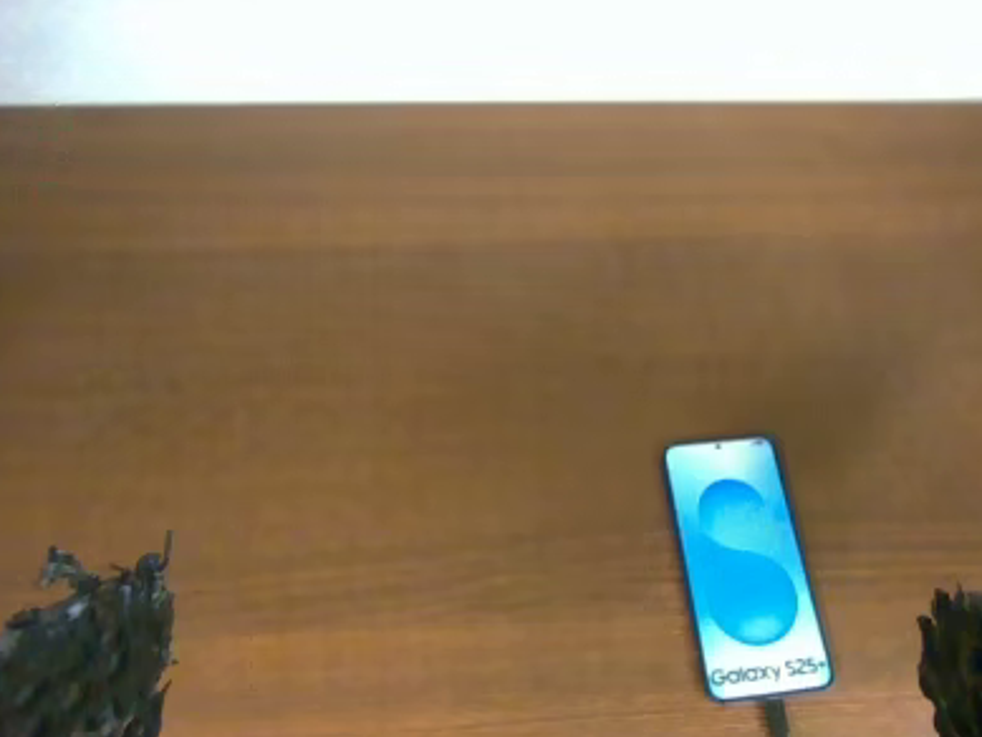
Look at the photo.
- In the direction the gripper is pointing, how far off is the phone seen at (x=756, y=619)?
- Along the tool axis, the phone seen at (x=756, y=619) sits beyond the tool tip by 11.6 inches.
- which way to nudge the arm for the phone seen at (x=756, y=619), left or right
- Relative to the gripper, the phone seen at (x=756, y=619) is on the right.
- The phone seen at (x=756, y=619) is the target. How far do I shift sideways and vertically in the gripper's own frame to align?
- To center the phone seen at (x=756, y=619) on the tool axis, the gripper moves 4.5 inches to the right and 11.6 inches down.
